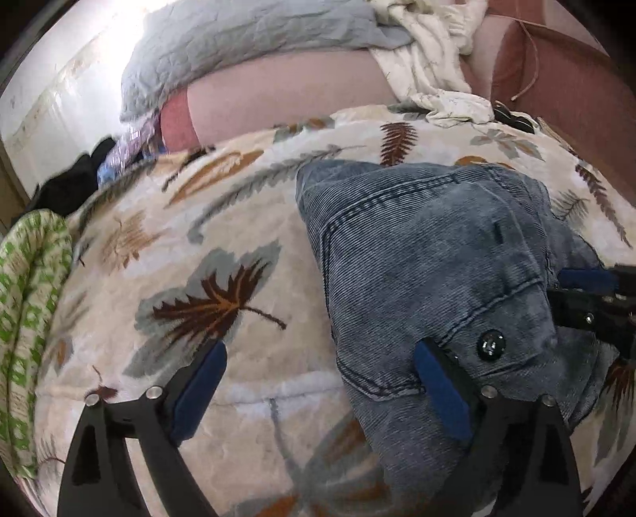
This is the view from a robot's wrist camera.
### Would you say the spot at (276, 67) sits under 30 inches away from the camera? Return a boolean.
True

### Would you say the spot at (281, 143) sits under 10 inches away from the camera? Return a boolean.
False

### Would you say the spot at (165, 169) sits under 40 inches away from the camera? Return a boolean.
True

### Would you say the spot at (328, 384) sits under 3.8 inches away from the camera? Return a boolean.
False

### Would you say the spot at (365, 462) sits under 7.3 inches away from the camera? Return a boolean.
True

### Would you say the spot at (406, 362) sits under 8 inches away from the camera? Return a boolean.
True

